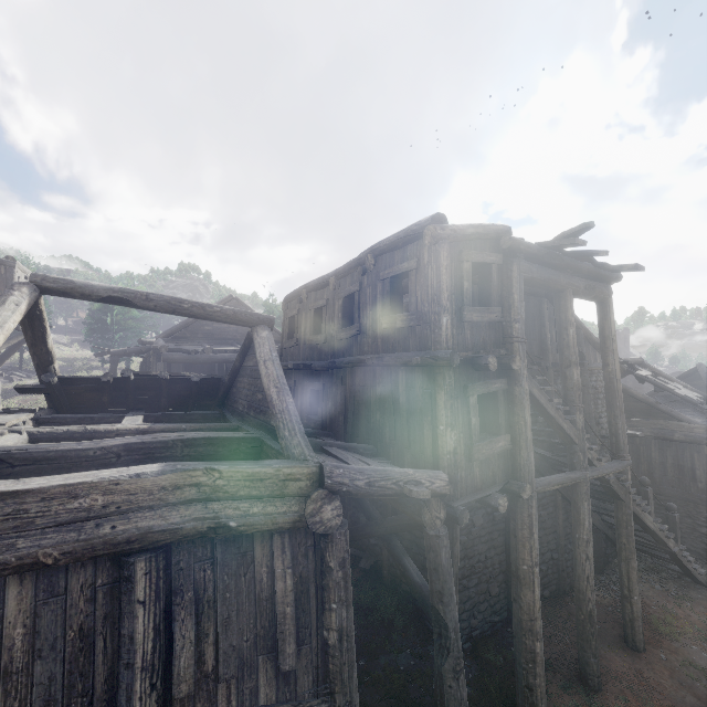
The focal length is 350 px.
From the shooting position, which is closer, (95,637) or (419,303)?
(95,637)

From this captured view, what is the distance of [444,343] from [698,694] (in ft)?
35.2

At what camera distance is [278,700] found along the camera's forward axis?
177 inches

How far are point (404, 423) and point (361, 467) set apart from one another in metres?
2.53

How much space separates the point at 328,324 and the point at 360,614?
827cm

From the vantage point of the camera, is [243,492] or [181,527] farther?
[243,492]

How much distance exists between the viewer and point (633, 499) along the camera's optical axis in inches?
401

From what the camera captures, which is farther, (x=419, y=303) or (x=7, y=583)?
(x=419, y=303)

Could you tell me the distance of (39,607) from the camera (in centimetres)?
350

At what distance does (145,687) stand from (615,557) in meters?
16.8

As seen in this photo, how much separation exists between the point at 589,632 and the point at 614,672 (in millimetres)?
1771

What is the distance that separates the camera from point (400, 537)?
11.0 meters

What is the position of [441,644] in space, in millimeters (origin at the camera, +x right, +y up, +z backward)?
(1452, -4812, -5844)

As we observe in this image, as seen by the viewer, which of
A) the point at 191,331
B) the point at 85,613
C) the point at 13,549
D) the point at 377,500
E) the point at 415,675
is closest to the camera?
the point at 13,549

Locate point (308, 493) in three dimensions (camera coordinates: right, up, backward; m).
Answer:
(-0.62, -1.93, -4.88)

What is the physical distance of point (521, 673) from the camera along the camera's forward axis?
7.35 metres

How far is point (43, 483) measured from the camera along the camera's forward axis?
3682mm

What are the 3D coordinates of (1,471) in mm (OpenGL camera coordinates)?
(-5085, -1700, -5109)

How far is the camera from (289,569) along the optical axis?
183 inches

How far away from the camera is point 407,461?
7707 millimetres

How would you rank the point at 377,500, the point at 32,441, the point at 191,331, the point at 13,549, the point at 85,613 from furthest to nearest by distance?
the point at 191,331 > the point at 377,500 > the point at 32,441 > the point at 85,613 > the point at 13,549

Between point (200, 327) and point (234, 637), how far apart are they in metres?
19.9

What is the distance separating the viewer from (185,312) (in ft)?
27.7
